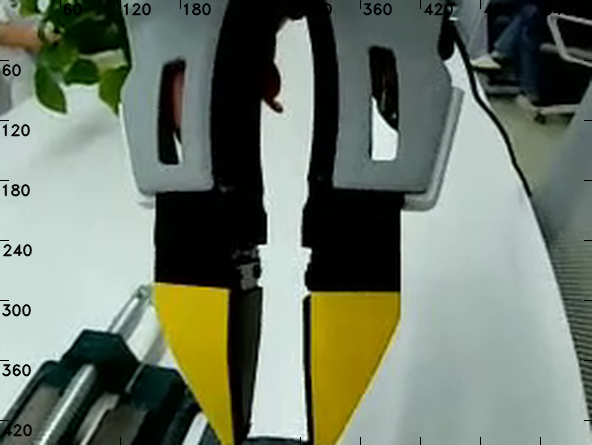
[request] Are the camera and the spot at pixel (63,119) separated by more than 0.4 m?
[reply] yes
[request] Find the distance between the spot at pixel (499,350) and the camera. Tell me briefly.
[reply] Estimated at 0.240 m.
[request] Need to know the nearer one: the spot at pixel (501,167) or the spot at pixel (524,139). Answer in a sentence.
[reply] That would be the spot at pixel (501,167).
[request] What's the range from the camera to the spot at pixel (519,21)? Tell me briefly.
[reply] 2.309 m.
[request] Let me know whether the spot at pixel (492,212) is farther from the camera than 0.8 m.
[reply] no
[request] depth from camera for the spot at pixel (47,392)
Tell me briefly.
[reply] Estimated at 0.221 m.
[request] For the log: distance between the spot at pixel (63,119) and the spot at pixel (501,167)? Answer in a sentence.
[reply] I get 0.838 m.
